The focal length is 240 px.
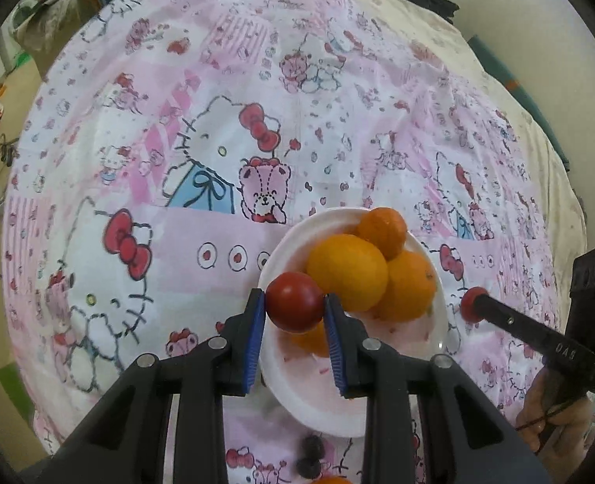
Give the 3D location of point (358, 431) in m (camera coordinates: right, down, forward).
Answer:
(0.048, 0.147, 0.141)

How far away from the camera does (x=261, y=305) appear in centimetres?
10.9

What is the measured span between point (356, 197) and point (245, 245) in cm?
11.6

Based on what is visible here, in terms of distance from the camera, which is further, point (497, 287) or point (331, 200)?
point (497, 287)

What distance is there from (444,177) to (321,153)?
20.6 cm

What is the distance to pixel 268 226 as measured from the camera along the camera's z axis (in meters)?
0.188

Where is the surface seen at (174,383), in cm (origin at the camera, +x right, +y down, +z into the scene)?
(-4.1, 4.7, 6.2)

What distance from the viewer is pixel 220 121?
196mm

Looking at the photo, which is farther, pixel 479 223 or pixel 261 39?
pixel 479 223

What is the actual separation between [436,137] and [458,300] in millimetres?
256

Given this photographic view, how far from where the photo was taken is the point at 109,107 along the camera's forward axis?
0.143m

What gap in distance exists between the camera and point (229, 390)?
0.212 feet

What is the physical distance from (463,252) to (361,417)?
0.757ft

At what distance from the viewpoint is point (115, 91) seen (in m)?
0.148

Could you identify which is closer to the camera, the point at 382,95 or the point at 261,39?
the point at 261,39

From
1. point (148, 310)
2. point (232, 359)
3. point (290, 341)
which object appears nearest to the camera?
point (232, 359)

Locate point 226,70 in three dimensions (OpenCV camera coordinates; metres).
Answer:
(-0.083, -0.201, 0.222)

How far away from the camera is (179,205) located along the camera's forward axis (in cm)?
16.1

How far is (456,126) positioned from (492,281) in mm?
268

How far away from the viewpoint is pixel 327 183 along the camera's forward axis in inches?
8.62

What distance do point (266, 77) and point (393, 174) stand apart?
19.2 cm

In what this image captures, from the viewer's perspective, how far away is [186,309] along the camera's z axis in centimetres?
14.8

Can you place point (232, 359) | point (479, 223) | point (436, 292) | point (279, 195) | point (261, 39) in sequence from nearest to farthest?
point (232, 359), point (279, 195), point (436, 292), point (261, 39), point (479, 223)
